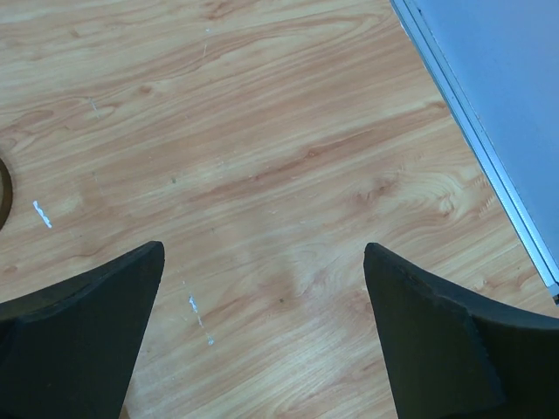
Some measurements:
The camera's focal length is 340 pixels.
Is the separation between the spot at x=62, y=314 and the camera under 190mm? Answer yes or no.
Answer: Yes.
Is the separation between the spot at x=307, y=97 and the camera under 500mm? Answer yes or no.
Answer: Yes.
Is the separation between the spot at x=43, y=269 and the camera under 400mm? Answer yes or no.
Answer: Yes.
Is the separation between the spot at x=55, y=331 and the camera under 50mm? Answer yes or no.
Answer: No.
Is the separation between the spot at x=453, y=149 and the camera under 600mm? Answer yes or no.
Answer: Yes.
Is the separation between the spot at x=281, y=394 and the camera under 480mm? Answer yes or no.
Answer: Yes.
